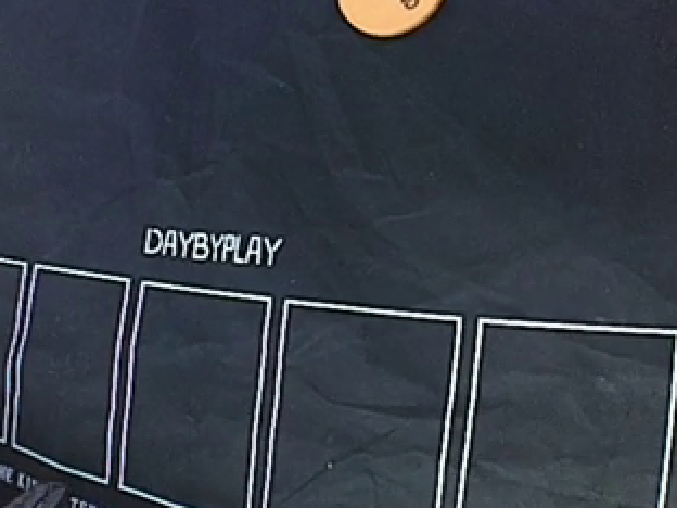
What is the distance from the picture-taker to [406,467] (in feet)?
0.854

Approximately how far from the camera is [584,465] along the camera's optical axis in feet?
0.767

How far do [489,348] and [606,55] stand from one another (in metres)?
0.114

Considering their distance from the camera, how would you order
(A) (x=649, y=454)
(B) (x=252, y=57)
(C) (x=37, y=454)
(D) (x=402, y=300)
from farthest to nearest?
(C) (x=37, y=454), (B) (x=252, y=57), (D) (x=402, y=300), (A) (x=649, y=454)

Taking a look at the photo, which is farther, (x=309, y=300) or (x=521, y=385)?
(x=309, y=300)

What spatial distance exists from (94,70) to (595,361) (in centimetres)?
28.0

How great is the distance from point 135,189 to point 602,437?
22.8cm

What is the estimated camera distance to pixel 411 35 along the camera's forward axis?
0.285 meters

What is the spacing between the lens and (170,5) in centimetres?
34.7

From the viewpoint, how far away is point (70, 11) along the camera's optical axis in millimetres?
382

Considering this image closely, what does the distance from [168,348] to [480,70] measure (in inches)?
6.87

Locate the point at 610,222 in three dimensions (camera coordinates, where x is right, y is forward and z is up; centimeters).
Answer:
(9.3, 24.2, 0.9)

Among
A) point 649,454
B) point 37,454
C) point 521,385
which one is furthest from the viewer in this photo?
point 37,454

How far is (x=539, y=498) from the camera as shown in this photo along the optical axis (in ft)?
0.782

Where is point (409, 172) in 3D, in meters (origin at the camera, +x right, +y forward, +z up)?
(0.027, 0.278, 0.031)

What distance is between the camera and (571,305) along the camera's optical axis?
24.4 centimetres

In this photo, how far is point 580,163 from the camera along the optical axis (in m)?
0.249

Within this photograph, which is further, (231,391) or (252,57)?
(252,57)

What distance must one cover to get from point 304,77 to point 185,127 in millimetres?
63

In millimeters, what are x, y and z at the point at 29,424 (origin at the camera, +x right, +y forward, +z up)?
(-155, 345, -89)

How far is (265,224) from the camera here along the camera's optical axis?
30.1 cm

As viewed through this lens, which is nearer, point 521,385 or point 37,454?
point 521,385

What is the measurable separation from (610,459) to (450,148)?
126mm
